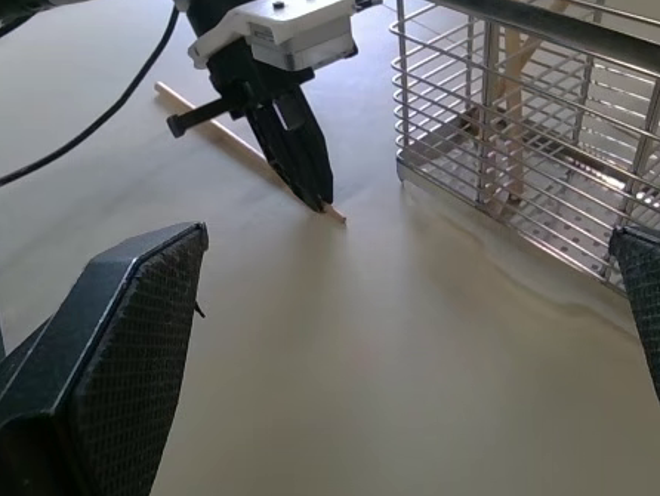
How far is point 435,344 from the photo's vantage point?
283 millimetres

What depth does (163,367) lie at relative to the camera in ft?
0.27

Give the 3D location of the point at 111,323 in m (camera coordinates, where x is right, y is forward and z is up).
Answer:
(-0.025, 0.067, -0.009)

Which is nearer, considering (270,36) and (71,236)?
(270,36)

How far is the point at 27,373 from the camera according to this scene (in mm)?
61

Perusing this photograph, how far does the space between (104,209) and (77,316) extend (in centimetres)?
33.7

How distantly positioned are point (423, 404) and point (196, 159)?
24.2 centimetres

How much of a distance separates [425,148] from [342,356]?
0.15 metres

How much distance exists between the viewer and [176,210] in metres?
0.37

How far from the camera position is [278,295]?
12.39 inches

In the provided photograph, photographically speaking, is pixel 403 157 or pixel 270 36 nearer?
pixel 270 36

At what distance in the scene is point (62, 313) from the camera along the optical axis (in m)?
0.07

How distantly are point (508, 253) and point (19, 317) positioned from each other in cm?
27.1

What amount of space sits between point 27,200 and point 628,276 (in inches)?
15.58

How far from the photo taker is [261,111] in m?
0.33

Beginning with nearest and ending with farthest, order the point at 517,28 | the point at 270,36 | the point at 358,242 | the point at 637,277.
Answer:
1. the point at 637,277
2. the point at 517,28
3. the point at 270,36
4. the point at 358,242

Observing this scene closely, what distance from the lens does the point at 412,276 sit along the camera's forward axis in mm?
314

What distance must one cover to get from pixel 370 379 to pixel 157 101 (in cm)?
31.3

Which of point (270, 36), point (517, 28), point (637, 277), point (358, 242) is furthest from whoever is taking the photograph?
point (358, 242)

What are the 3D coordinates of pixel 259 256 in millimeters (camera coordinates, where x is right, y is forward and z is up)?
(-41, 337, -5)

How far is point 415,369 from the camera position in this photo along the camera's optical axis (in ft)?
0.90

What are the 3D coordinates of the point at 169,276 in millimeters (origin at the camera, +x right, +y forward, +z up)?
(-24, 86, -4)

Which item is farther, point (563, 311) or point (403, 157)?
point (403, 157)
